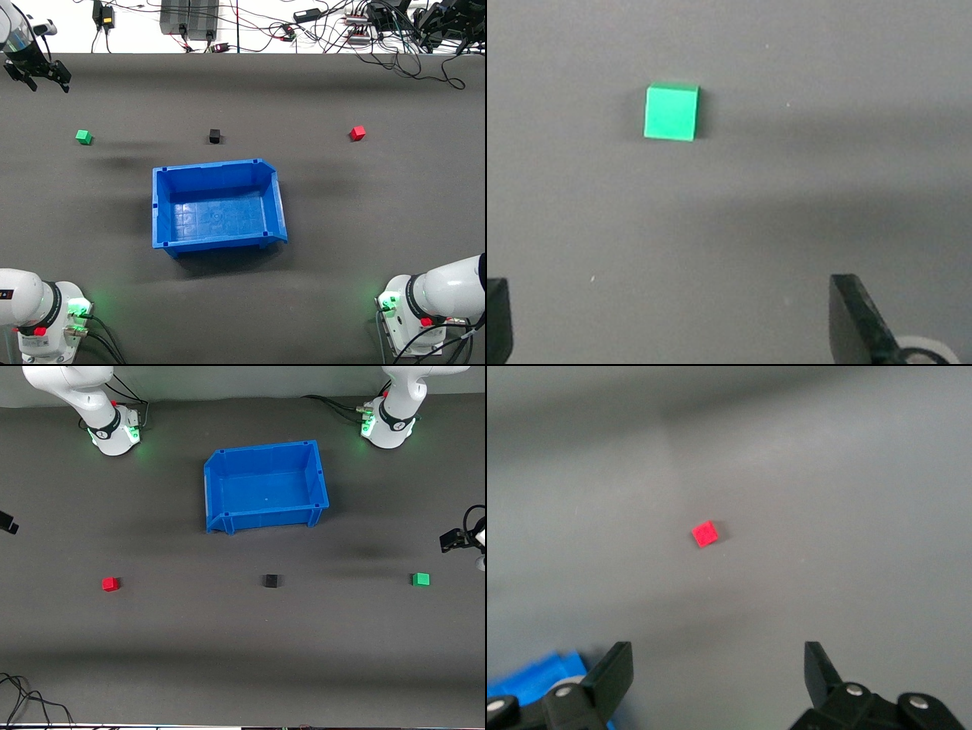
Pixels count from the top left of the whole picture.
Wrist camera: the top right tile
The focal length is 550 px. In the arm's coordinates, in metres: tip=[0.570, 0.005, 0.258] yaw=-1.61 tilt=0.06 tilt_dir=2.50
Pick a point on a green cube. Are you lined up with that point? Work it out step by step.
Green cube: at (671, 112)
Going straight down, the gripper lands at: (704, 140)
Offset right in the picture: about -0.022 m
Offset up in the picture: about 0.025 m
Picture right, in the arm's axes = (cos(yaw), sin(yaw)) = (cos(-1.61), sin(-1.61)) = (-0.039, -0.999)
Picture up, in the arm's axes = (-sin(yaw), cos(yaw)) = (0.999, -0.039)
Move = offset right * picture right + offset up * picture up = -0.022 * (-0.039, -0.999) + 0.025 * (0.999, -0.039) = (0.026, 0.021) m
New position = tip + move = (0.570, 0.005) + (0.026, 0.021) = (0.596, 0.026) m
Length of the move = sqrt(0.026^2 + 0.021^2) = 0.033 m
Lined up (within 0.02 m)? 0.033 >= 0.02, so no
